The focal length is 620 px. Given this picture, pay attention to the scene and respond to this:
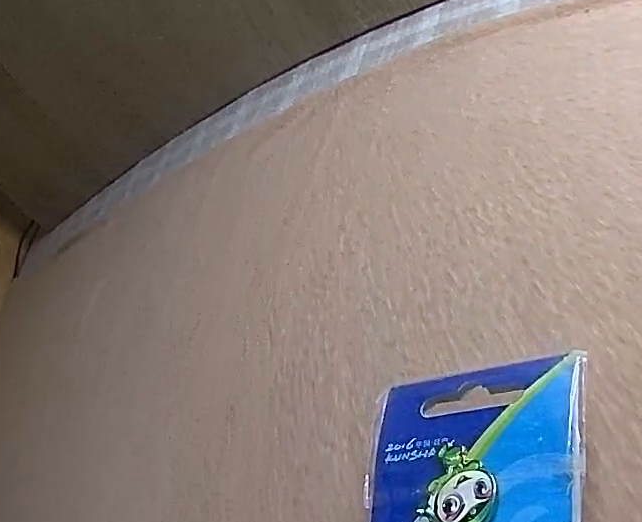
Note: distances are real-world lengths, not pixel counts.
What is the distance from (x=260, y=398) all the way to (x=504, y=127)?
0.454 ft

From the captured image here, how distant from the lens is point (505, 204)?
20.3cm

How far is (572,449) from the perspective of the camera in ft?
0.40

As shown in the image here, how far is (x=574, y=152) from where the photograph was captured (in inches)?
7.72

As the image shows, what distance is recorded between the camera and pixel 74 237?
1.877ft

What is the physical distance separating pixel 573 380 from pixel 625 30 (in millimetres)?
162

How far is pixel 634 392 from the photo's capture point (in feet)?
0.45

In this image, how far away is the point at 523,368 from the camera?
5.61 inches

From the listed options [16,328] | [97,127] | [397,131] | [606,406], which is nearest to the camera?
[606,406]

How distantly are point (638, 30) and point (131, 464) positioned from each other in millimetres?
296

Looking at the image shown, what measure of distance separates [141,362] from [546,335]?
0.23 m

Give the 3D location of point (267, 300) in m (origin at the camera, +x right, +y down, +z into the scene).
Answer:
(-0.023, 0.016, 0.269)

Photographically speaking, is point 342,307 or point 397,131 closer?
point 342,307

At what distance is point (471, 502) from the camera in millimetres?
129

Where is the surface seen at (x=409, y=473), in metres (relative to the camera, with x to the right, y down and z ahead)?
(0.021, 0.053, 0.146)

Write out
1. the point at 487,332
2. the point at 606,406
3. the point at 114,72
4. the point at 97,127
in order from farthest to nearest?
the point at 97,127
the point at 114,72
the point at 487,332
the point at 606,406

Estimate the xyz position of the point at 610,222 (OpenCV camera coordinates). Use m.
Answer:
(0.084, -0.014, 0.171)

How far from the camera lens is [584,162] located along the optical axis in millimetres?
191

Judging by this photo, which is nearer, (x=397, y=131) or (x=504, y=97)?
(x=504, y=97)

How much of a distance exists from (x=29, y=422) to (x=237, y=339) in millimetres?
266

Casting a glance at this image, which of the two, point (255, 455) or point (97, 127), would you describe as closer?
point (255, 455)

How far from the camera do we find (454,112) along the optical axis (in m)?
0.25

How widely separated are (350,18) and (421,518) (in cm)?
31.1
